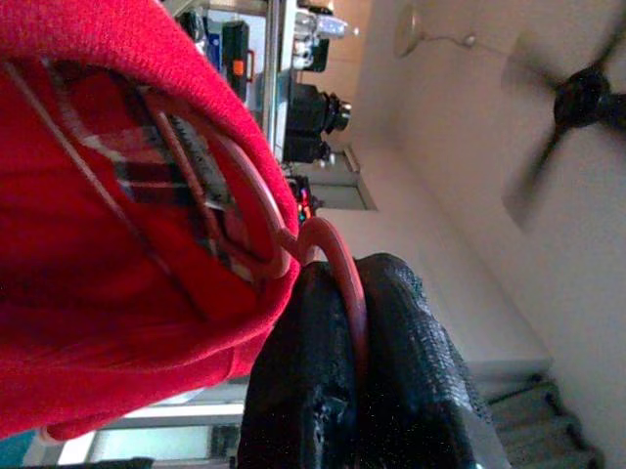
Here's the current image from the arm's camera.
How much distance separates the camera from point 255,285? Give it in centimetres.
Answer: 12.6 cm
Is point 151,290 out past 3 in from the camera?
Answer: yes
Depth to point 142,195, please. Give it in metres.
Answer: 0.145 m
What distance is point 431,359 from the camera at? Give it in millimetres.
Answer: 60 mm
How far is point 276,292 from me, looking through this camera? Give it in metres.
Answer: 0.118 m
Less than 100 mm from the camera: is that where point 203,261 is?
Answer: no
